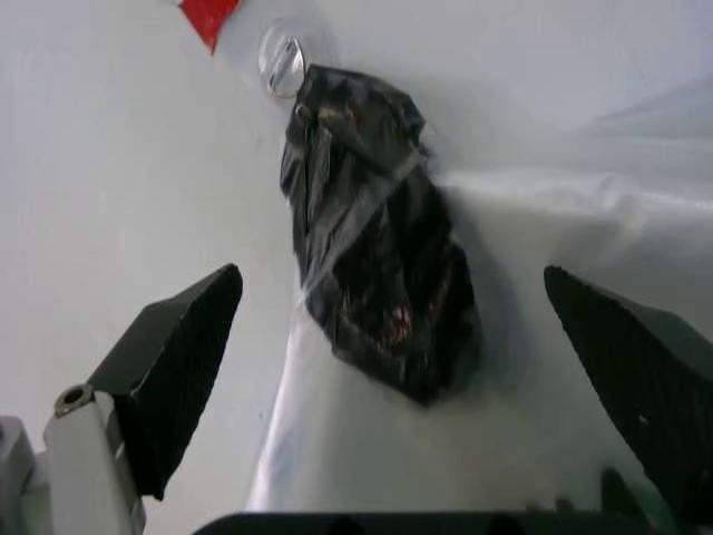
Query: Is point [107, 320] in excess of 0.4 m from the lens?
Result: nope
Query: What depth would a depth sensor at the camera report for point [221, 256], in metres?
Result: ~0.217 m
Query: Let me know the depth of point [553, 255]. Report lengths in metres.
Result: ~0.123 m
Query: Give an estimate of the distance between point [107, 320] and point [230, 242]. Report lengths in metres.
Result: ~0.125 m
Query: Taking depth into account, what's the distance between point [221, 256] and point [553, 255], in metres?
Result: ~0.175 m
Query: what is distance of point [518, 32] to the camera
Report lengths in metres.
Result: ~0.144 m
